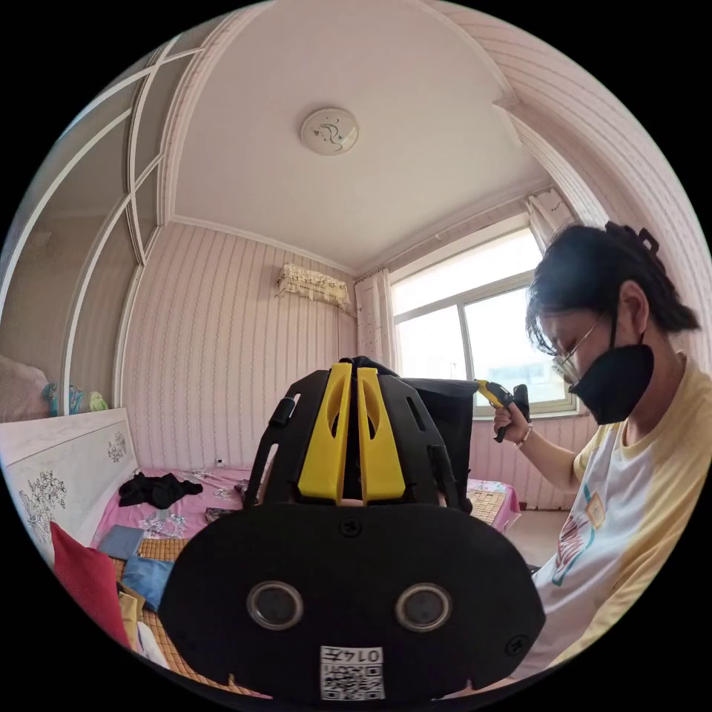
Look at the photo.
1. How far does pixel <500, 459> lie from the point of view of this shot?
1.57 meters.
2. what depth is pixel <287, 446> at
0.07 meters.
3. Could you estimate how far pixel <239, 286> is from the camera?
2.05 meters.
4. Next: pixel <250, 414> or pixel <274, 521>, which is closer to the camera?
Pixel <274, 521>.
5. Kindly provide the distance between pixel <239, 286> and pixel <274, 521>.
2.57 meters.
